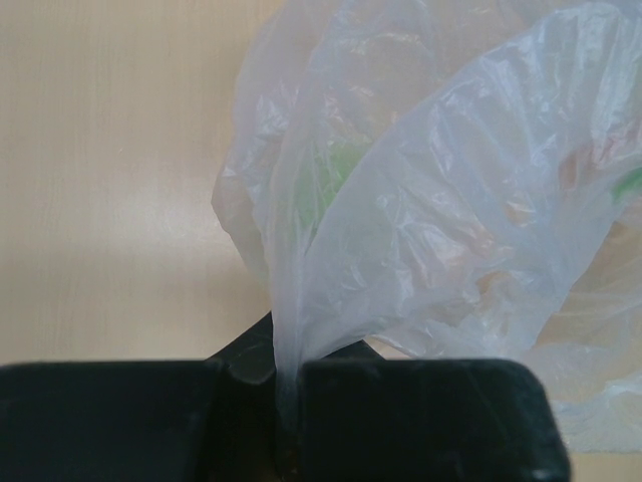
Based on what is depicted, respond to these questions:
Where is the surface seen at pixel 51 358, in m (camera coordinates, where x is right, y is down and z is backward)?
(-0.173, 0.072, -0.243)

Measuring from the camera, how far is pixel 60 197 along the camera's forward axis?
0.248 meters

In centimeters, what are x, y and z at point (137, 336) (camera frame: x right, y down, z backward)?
(-12.1, 5.9, -25.1)

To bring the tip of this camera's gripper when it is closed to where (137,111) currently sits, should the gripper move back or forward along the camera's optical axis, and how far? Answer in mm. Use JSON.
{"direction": "forward", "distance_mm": 108}

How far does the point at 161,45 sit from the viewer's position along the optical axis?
26.2 centimetres

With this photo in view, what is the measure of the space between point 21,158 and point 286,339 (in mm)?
254

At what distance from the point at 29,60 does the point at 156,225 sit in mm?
134

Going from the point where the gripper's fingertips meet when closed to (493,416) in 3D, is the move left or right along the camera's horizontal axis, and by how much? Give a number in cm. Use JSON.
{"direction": "right", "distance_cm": 2.0}

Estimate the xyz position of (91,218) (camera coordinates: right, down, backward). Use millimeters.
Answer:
(-151, -17, -250)

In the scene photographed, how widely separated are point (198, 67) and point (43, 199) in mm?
132

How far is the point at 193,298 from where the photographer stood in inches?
10.11

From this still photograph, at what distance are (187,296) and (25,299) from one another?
0.323 feet

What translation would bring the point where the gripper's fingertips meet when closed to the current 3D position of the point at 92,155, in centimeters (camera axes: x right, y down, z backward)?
(-14.5, -7.5, -10.2)

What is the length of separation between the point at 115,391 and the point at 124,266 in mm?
245

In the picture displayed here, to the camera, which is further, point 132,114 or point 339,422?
point 132,114

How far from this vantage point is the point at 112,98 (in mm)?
255

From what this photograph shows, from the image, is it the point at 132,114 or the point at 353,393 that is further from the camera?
the point at 132,114

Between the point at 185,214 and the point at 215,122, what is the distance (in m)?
0.066

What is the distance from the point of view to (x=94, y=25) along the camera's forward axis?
257 mm

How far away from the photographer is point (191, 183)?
26.0 centimetres

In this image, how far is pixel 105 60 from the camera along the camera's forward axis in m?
0.256

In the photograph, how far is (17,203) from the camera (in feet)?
0.801

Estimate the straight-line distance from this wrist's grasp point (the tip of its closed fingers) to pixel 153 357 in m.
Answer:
0.158

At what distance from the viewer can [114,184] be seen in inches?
9.95

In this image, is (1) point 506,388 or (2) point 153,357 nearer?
(1) point 506,388
